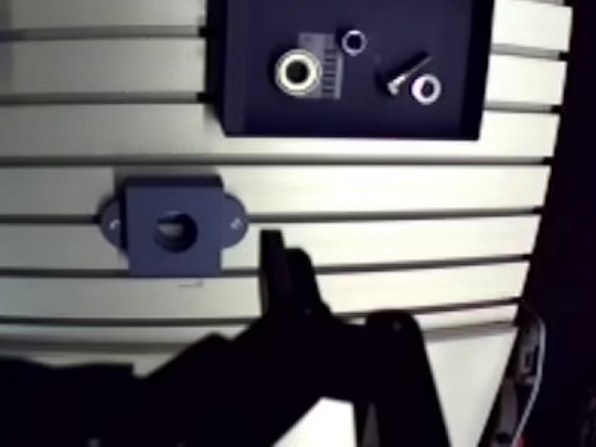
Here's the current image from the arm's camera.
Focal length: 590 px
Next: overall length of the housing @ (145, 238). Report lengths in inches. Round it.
Estimated 5 inches.
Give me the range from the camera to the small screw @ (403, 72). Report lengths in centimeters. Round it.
44 centimeters or so.
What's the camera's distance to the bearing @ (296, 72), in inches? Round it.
The camera is 17 inches from the bearing @ (296, 72).
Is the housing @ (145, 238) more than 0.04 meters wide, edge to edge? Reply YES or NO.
YES.
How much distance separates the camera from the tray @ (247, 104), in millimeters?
That's 442 millimeters.
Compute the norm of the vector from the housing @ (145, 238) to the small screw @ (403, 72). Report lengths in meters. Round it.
They're about 0.24 meters apart.
